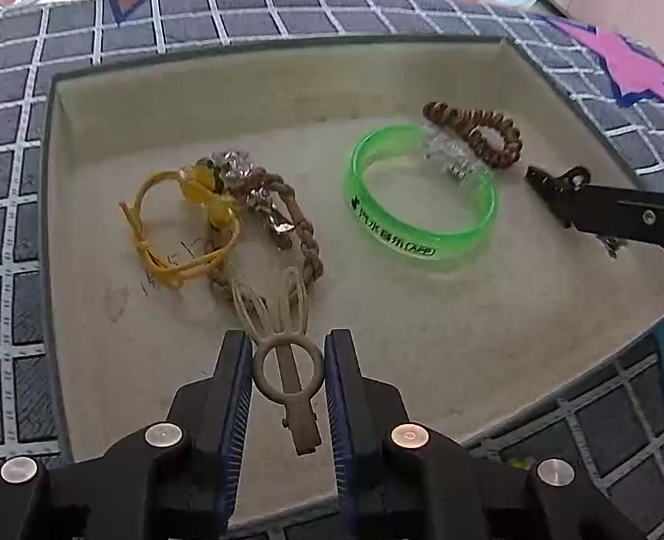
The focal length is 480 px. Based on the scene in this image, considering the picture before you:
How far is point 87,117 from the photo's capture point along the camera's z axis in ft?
0.68

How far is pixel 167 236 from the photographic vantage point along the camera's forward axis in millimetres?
190

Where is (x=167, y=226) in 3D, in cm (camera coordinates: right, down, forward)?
(-6.9, -1.8, 19.2)

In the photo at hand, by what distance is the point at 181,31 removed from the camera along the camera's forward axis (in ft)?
0.92

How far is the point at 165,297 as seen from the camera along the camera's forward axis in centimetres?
17.5

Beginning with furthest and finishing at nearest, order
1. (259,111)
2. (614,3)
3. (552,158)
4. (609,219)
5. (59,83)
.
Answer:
(614,3) → (552,158) → (259,111) → (59,83) → (609,219)

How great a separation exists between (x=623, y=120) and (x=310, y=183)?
11.19 inches

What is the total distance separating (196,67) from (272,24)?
111 mm

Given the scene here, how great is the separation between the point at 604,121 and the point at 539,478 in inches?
13.47

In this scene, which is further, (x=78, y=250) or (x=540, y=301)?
(x=540, y=301)

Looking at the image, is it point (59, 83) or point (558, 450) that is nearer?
point (558, 450)

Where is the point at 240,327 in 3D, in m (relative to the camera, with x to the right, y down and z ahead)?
(-0.034, 0.022, 0.174)

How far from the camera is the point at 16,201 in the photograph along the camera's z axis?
0.611 feet

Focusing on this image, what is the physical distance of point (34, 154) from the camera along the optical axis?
0.20 metres

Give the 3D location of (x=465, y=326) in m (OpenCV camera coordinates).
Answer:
(0.056, 0.024, 0.194)

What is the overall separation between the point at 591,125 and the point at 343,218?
17.0 cm

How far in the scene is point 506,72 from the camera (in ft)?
0.95

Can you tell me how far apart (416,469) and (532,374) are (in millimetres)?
134

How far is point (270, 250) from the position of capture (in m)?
0.19

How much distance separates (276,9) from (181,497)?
1.098ft

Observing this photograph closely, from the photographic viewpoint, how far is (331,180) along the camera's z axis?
223mm

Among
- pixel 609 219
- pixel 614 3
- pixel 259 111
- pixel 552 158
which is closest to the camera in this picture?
pixel 609 219

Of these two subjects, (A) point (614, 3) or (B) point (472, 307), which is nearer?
(B) point (472, 307)
